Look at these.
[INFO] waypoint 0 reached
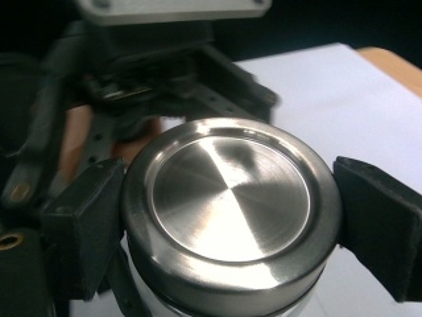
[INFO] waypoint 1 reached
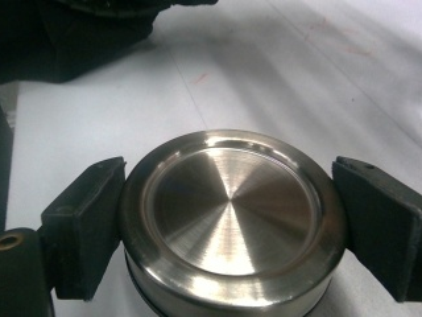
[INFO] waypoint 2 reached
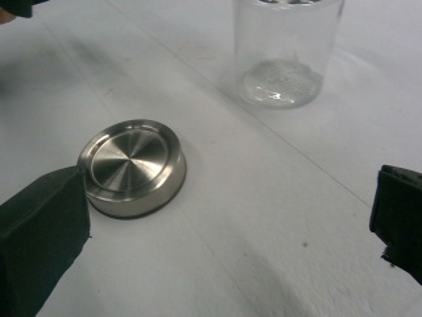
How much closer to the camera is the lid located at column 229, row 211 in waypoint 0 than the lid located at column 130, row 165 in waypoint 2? 0.104 m
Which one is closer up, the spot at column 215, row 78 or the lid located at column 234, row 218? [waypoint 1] the lid located at column 234, row 218
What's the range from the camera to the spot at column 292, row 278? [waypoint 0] 0.071 m
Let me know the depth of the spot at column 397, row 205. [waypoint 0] 0.071 m
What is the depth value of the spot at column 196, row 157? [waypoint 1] 0.095 m
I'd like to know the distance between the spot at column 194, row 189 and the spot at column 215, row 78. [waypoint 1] 0.113 m
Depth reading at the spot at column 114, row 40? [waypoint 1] 0.187 m
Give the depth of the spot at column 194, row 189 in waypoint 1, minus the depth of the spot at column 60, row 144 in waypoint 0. -0.035 m
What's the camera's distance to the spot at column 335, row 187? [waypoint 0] 0.090 m
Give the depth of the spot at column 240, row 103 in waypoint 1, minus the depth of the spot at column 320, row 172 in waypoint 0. 0.077 m
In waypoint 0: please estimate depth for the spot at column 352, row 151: 0.363 m
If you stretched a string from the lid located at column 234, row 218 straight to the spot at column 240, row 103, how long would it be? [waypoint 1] 0.100 m
